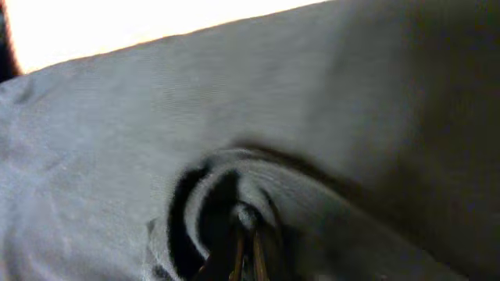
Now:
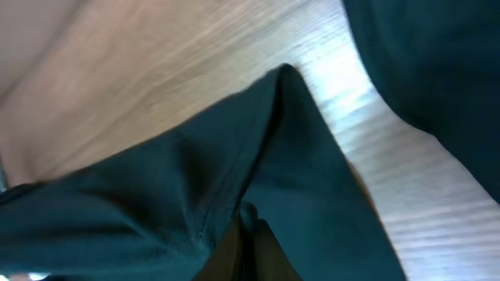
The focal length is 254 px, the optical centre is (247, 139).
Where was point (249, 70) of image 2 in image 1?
out of view
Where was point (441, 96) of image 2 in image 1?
out of view
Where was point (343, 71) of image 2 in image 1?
out of view
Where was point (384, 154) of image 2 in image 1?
out of view
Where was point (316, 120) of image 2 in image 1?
out of view
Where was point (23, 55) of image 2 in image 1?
out of view
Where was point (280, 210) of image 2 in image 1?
out of view
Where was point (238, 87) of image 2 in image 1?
out of view
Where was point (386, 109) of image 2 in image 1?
out of view
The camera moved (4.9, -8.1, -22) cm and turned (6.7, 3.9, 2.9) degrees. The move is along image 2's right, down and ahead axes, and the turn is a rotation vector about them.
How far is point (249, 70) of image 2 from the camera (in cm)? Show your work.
Same point in image 1: out of view, so can't triangulate
Depth by eye ≈ 25.6 cm
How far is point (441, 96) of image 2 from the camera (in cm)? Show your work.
Same point in image 1: out of view, so can't triangulate
Depth by eye ≈ 18.1 cm
